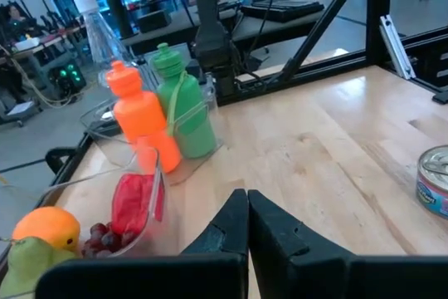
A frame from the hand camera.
(1) Assuming the green pear stays put, should the red pepper be carried down or up in the picture to reach it?
Solution: down
(2) In camera depth, does carrying the green pear to the orange bottle at (138, 110) take it farther from the lens or closer to the lens?
Solution: farther
(3) Looking through the camera, how would the green pear at (34, 257) have to move, left/right, up/down and forward/back, to end up at the green bottle at (185, 109)?
Solution: 5.3 in to the right; 7.0 in up; 6.0 in forward
